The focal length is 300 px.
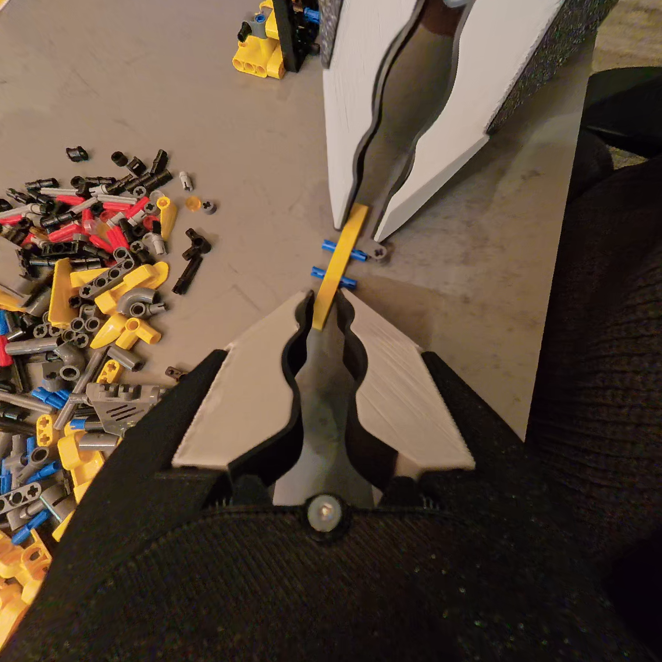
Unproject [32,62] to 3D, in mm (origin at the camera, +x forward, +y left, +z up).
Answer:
(193, 200, 180)

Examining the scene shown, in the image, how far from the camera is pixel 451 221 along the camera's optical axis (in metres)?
0.160

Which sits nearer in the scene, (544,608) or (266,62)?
(544,608)

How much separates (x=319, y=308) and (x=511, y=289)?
9.8 centimetres

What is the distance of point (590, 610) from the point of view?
1.79 inches

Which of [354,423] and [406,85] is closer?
[354,423]

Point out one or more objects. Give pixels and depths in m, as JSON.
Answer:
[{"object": "grey table", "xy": [137, 98], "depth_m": 0.184}, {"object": "thin yellow beam", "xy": [339, 263], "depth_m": 0.152}, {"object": "small yellow-and-black assembly", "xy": [274, 37], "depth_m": 0.167}, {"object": "small grey connector", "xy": [378, 252], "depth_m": 0.156}]

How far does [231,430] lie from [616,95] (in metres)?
0.422

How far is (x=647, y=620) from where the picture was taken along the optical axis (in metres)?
0.107

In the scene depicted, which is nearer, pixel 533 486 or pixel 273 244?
pixel 533 486

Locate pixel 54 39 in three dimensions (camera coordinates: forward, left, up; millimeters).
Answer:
(196, 189, 199)

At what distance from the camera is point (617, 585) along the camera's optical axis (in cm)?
11.4

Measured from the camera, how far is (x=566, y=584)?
1.89 inches

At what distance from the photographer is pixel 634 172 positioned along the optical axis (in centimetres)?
17.9

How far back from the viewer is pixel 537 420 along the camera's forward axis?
0.144 m

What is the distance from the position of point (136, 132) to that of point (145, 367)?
146mm

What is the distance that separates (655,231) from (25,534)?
1.054ft

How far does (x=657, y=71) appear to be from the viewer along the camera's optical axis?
0.266 meters
